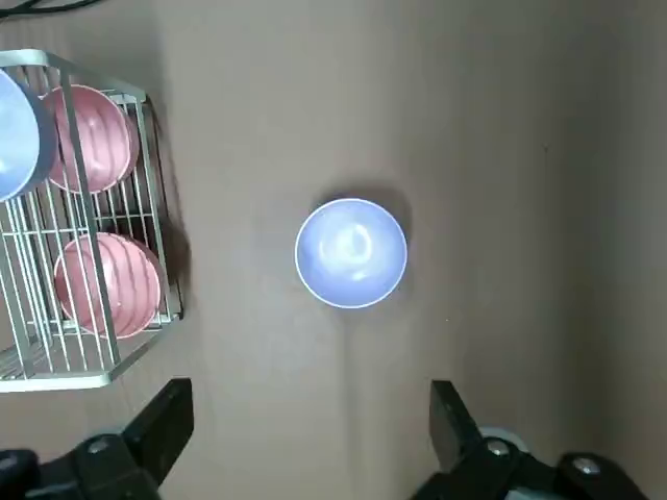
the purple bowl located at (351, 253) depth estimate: 21 inches
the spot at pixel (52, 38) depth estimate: 20 inches
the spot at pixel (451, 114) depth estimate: 20 inches
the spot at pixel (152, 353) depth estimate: 23 inches
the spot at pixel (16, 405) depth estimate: 24 inches
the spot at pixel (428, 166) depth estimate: 21 inches
